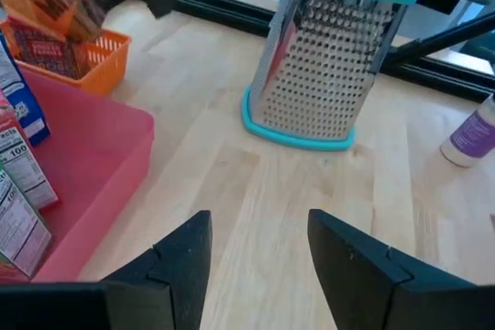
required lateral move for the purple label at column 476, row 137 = Right
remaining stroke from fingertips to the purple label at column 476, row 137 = 0.262 metres
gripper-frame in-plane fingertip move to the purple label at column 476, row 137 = Right: 0.295 metres, down: 0.034 metres
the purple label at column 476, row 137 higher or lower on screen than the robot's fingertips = Higher
